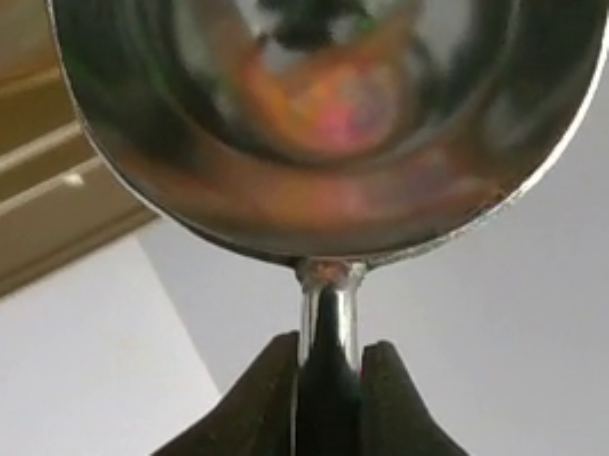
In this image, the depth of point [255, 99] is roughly 117 mm.
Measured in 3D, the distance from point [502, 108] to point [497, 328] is 513 mm.
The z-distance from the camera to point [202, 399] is 837 mm.
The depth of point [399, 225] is 118 mm.
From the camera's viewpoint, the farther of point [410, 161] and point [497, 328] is point [497, 328].
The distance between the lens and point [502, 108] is 115 mm.
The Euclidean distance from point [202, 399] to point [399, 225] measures 744 mm.
